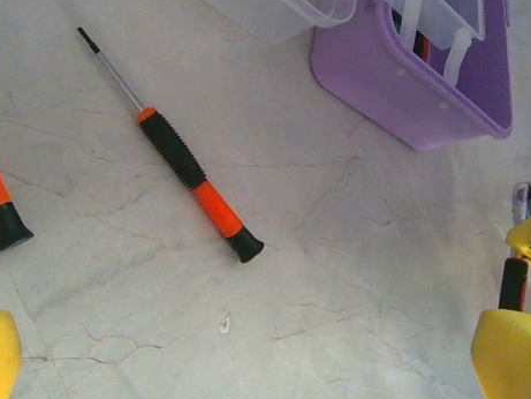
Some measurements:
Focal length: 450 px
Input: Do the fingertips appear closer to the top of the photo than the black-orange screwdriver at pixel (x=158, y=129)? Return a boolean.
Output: False
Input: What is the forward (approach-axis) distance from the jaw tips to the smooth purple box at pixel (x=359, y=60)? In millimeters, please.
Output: 216 mm
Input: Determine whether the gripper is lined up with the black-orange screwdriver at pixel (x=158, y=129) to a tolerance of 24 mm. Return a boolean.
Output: False
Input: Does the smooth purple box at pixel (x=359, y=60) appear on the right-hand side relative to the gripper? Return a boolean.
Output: True
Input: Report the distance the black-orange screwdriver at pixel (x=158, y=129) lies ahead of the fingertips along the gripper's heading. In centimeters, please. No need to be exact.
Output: 14 cm
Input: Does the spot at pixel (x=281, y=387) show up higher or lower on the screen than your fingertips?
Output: Lower
